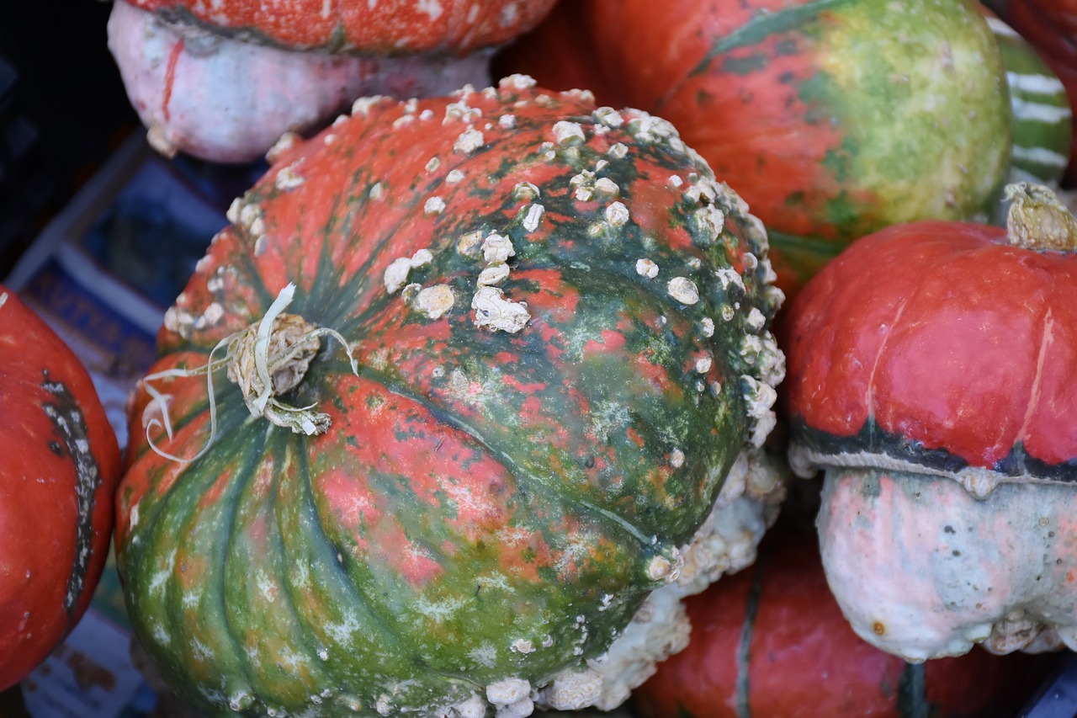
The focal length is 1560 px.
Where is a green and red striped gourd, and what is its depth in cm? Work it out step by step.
Location: (450, 415)
Edge pixels: (165, 674), (708, 172)
Size in pixels = sqrt((708 - 165)^2 + (674 - 172)^2) = 739 px
True size: about 21.0 cm
Distance = focal length * true size / size in pixels = 1560 * 21.0 / 739 = 44.3 cm
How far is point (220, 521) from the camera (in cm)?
45.2
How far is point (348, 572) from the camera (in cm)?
42.9
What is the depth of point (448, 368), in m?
0.426
